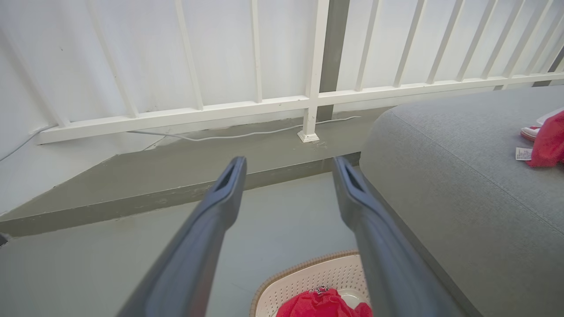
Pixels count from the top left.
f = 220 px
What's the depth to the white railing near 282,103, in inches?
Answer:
29.6in
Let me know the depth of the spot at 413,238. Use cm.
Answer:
52.8cm
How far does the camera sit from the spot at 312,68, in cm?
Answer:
71.7cm
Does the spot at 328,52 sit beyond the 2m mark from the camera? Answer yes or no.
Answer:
no
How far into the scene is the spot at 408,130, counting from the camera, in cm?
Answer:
51.4cm
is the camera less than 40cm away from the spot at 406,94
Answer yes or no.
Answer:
no
